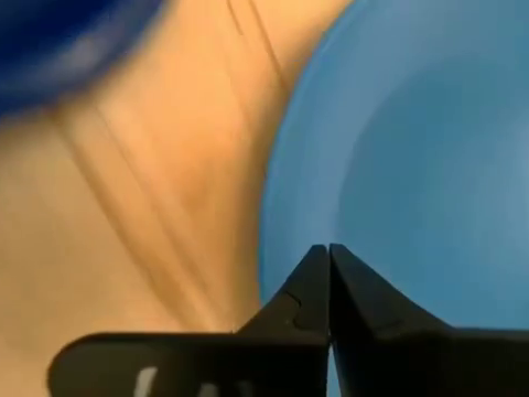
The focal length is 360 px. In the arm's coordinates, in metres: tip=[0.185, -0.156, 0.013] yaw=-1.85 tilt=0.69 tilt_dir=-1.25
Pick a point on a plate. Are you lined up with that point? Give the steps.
Plate: at (22, 50)
Where the gripper would land if lowered straight down: (287, 253)
Gap right in the picture ~ -0.077 m
Gap up in the picture ~ 0.053 m
Picture right, in the arm's axes = (cos(yaw), sin(yaw)) = (cos(-1.85), sin(-1.85)) = (-0.276, -0.961)
Picture up, in the arm's axes = (-sin(yaw), cos(yaw)) = (0.961, -0.276)
Move = gap right * picture right + gap up * picture up = -0.077 * (-0.276, -0.961) + 0.053 * (0.961, -0.276) = (0.072, 0.059) m
Goal = tip + move = (0.185, -0.156) + (0.072, 0.059) = (0.257, -0.097) m
Length of the move = sqrt(0.072**2 + 0.059**2) = 0.093 m
Lined up (within 0.02 m)? 0.093 >= 0.02, so no
